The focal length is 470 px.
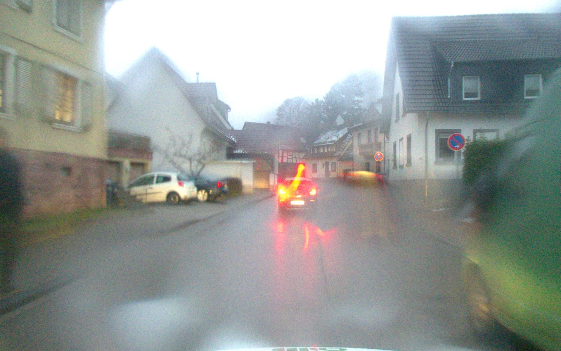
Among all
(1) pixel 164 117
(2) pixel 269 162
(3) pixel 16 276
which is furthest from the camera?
(2) pixel 269 162

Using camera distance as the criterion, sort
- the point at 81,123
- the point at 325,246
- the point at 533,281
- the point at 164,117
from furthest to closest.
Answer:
the point at 164,117, the point at 81,123, the point at 325,246, the point at 533,281

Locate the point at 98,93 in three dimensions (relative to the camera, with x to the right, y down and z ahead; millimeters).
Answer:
(-6470, -2609, 16386)

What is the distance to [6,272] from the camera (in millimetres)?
5685

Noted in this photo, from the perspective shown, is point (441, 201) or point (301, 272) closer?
point (301, 272)

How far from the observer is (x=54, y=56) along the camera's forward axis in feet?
45.8

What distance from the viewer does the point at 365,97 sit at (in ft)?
109

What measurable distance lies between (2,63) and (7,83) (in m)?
0.48

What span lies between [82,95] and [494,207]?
14.2 m

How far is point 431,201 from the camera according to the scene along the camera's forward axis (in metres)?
23.0

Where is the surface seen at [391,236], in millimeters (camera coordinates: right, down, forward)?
(2847, 1616, 12595)

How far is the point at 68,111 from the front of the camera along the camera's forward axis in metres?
15.2

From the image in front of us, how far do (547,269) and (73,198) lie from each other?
1420 cm

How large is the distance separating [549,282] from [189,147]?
31685mm

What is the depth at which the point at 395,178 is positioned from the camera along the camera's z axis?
100 feet

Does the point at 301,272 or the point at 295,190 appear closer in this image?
the point at 301,272

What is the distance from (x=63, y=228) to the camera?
1057 cm

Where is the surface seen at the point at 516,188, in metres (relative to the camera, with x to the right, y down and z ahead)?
(2.05, 0.13, 4.17)

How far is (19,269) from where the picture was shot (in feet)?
18.7

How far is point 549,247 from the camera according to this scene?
3.42 meters

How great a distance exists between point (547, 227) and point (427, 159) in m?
20.3

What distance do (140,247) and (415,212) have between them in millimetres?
13616

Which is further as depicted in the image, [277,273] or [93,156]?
[93,156]
